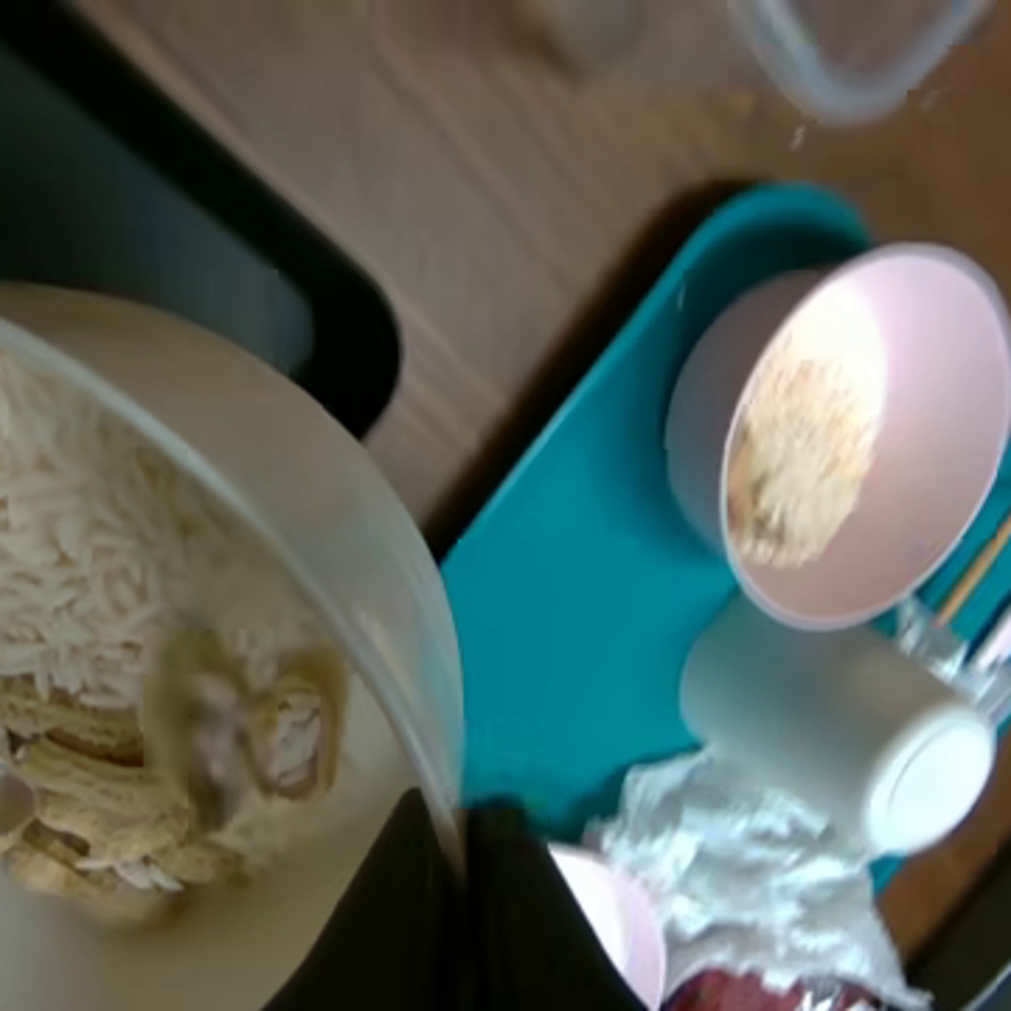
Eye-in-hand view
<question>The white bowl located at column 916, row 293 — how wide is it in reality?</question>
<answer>My estimate is 0.116m.</answer>
